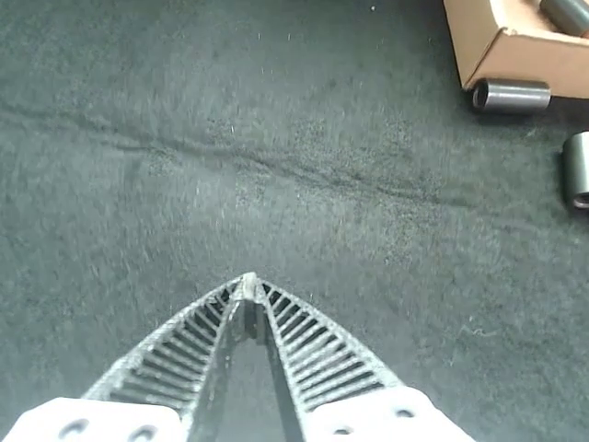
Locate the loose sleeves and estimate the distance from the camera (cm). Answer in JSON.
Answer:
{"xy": [513, 95], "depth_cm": 21.0}

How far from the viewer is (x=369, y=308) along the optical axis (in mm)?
174

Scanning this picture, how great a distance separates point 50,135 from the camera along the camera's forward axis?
19.2 centimetres

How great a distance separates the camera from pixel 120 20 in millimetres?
224

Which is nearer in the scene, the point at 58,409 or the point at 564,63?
the point at 58,409

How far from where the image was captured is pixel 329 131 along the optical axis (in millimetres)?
208

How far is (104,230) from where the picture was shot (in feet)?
0.58

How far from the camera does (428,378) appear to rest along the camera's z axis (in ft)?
0.54

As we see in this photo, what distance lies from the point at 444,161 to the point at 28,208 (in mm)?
190

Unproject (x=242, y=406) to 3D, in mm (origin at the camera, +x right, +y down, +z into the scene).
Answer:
(-16, 71, 155)

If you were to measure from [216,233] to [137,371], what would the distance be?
0.10 meters

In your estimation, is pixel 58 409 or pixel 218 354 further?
pixel 218 354

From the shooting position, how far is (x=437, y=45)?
9.38 inches

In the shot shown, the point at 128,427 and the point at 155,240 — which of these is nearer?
the point at 128,427

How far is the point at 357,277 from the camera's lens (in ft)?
0.59

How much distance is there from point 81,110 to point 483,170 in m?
0.20

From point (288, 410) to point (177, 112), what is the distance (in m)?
0.16

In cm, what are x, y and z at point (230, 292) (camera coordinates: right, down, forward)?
(-1.6, 2.2, 11.8)
